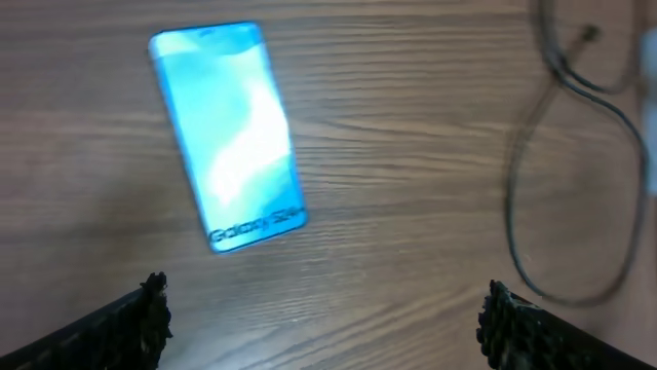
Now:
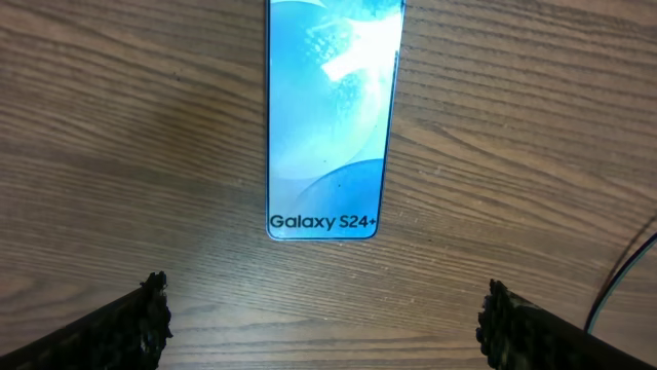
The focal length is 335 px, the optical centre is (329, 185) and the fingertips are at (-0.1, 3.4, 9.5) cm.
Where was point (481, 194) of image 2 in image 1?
[380, 163]
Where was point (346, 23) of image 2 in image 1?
[225, 60]
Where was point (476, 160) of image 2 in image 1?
[363, 137]
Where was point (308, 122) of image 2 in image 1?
[216, 141]
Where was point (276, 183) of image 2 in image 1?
[205, 200]
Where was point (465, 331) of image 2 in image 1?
[422, 288]
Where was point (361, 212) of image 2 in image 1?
[287, 204]
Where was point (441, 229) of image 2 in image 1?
[362, 202]
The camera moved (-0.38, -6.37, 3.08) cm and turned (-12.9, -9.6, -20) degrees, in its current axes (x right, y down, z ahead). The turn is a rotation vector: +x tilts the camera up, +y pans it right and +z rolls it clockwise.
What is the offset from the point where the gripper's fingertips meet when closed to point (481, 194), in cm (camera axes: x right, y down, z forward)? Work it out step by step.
Same point in image 1: (380, 163)
Lens distortion: small
Corrected for the turn = (380, 163) rotated by (12.9, 9.6, 20) degrees = (460, 115)
Disparity in y = 115 − 194 = -79 px
Pixels from centre = 115 − 185 = -70 px
Depth = (focal length × move down − pixels from centre × move ahead) / disparity = (335 × (-6.37) − (-70) × 3.08) / (-79) = (-2133.95 − (-215.6)) / (-79) = -1918.35 / (-79) = 24.3 cm
Right of the camera = (x − centre x) × depth / focal length = (481 − 329) × 24.3 / 335 = 11.0 cm
Down from the camera = (y − centre y) × depth / focal length = (194 − 185) × 24.3 / 335 = 0.7 cm
Offset = (right, down, depth) − fingertips = (11.0, 0.7, 24.3) − (-0.1, 3.4, 9.5) = (11.1, -2.7, 14.8) cm
Between the fingers? no
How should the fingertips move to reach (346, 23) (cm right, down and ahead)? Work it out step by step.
Same point in image 1: (225, 60)
Lens distortion: small
Corrected for the turn = (225, 60) rotated by (12.9, 9.6, 20) degrees = (341, -52)
Disparity in y = -52 − 23 = -75 px
Pixels from centre = -52 − 185 = -237 px
Depth = (focal length × move down − pixels from centre × move ahead) / disparity = (335 × (-6.37) − (-237) × 3.08) / (-75) = (-2133.95 − (-729.96)) / (-75) = -1403.99 / (-75) = 18.7 cm
Right of the camera = (x − centre x) × depth / focal length = (346 − 329) × 18.7 / 335 = 0.9 cm
Down from the camera = (y − centre y) × depth / focal length = (23 − 185) × 18.7 / 335 = -9.0 cm
Offset = (right, down, depth) − fingertips = (0.9, -9.0, 18.7) − (-0.1, 3.4, 9.5) = (1.0, -12.4, 9.2) cm
Between the fingers? no
